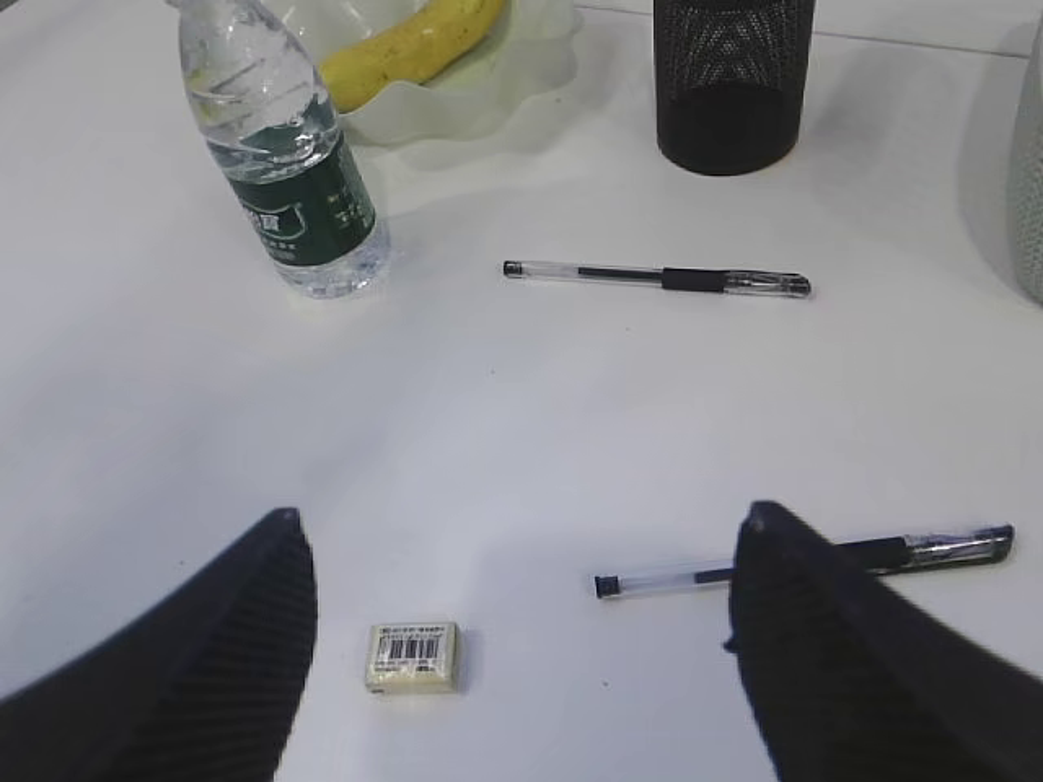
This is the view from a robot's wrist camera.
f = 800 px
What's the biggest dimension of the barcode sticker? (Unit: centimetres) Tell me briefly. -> Approximately 3.3 cm.
